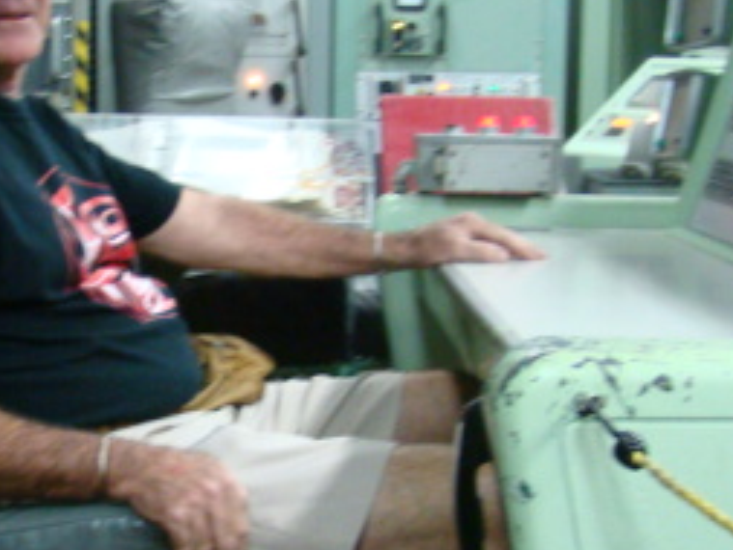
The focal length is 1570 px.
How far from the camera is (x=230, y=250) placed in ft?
6.84

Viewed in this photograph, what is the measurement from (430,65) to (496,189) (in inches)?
89.6

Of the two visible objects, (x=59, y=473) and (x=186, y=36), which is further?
(x=186, y=36)

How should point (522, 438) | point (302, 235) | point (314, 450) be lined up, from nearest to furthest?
point (522, 438)
point (314, 450)
point (302, 235)

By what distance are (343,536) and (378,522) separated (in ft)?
0.15

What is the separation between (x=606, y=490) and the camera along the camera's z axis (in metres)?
1.07

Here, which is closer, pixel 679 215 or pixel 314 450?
pixel 314 450

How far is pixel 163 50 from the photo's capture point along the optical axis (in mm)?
3892

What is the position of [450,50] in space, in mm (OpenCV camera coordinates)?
(229, -624, 4500)

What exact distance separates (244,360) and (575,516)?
0.93m

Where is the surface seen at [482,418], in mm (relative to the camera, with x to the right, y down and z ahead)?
(89, 111, 1226)

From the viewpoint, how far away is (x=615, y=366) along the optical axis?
1067 mm

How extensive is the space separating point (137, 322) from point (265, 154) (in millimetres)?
1102

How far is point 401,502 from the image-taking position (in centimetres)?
152

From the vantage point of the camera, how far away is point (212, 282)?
9.36 ft

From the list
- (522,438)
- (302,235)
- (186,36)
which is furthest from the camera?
(186,36)

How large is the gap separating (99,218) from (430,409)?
48 cm

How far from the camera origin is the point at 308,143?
113 inches

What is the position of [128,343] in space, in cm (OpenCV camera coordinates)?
(-26, 7, 170)

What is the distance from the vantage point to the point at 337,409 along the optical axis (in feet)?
6.40

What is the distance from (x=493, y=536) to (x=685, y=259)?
0.73 meters

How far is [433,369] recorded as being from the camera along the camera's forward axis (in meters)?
2.23

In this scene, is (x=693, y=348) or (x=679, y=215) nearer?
(x=693, y=348)
